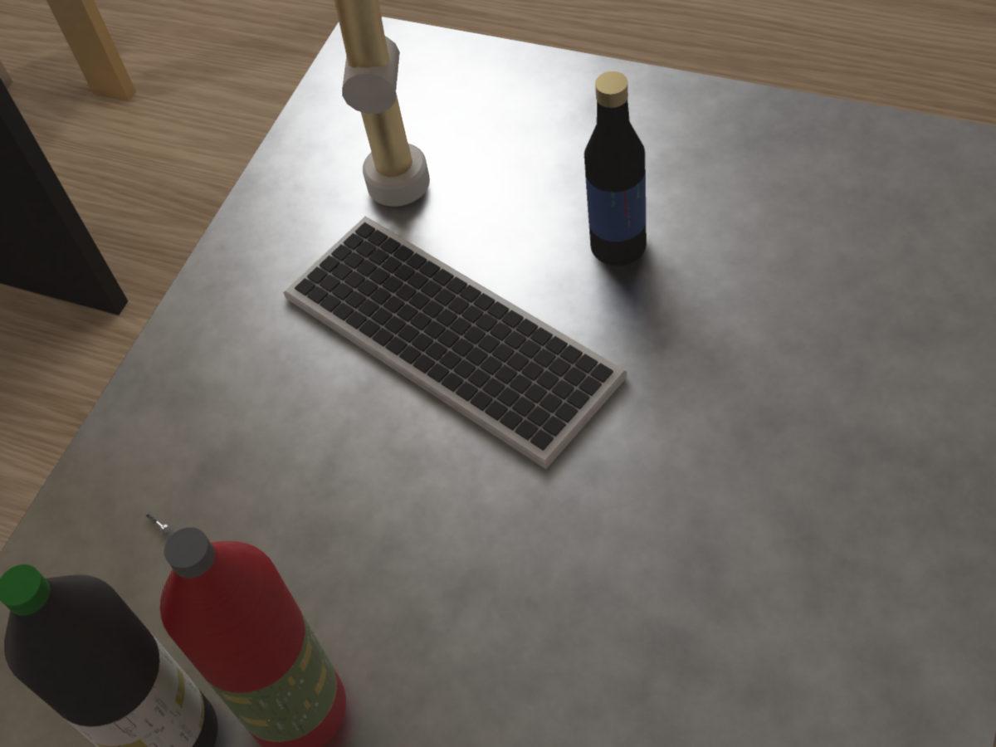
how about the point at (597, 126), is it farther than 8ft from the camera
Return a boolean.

false

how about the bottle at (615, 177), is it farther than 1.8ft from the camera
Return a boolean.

true

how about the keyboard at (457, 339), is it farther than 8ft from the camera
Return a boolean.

false

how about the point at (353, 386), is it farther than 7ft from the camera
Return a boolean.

false

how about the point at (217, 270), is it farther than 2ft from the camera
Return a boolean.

true

